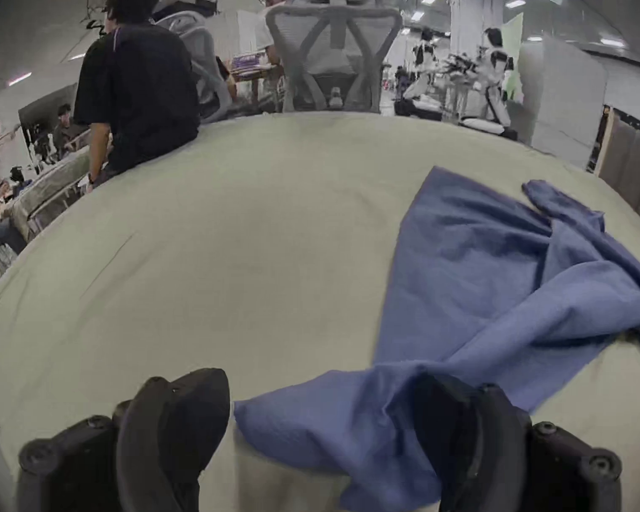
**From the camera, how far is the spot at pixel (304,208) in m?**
0.256 m

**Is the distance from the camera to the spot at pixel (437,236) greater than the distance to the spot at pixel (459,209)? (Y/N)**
N

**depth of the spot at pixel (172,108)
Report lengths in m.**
0.570 m

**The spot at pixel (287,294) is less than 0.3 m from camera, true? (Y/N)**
Y

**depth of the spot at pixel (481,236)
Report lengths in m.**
0.193 m

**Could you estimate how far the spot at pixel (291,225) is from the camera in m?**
0.231 m

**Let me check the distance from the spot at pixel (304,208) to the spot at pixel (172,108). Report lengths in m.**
0.689 m

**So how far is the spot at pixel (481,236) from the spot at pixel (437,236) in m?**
0.046 m

